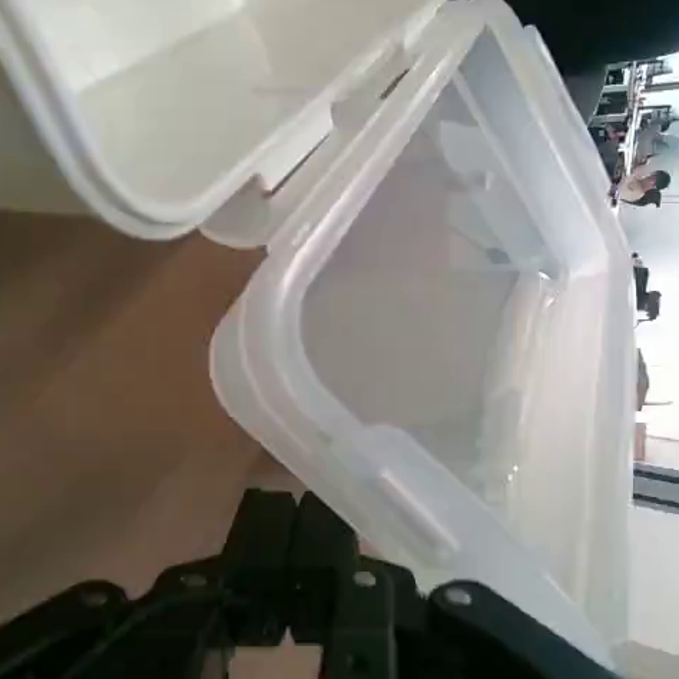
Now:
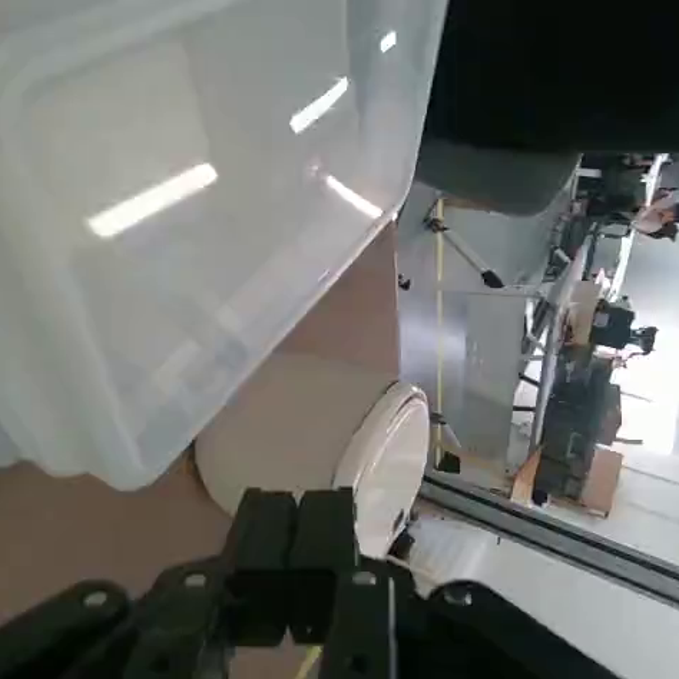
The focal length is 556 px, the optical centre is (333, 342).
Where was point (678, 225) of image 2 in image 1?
[661, 191]
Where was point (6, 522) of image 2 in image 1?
[48, 487]
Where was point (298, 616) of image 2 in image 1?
on the gripper
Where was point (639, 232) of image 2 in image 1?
[624, 202]
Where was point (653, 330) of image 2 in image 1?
[657, 294]
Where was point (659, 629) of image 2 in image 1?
out of view
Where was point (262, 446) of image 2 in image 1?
[364, 369]
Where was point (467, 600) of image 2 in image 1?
on the gripper
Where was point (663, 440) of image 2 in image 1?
out of view
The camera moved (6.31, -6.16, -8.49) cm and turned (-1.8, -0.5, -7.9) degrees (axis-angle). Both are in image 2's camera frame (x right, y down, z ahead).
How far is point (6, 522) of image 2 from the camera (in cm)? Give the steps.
Match in image 1: (48, 487)
Lens distortion: small
With the camera's turn undone = (48, 487) rotated by (1.8, 0.5, 7.9) degrees = (40, 428)
Parallax in y = 428 - 522 = -94 px
Pixels from centre = 428 - 342 = 86 px
Depth = (focal length * move down - pixels from centre * move ahead) / parallax = (556 * (-6.16) - 86 * (-8.49)) / (-94) = (-3424.96 - (-730.14)) / (-94) = -2694.82 / (-94) = 28.7 cm
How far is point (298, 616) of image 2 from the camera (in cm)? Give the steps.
Match in image 1: it moves with the camera, so can't triangulate
Depth: about 11.2 cm
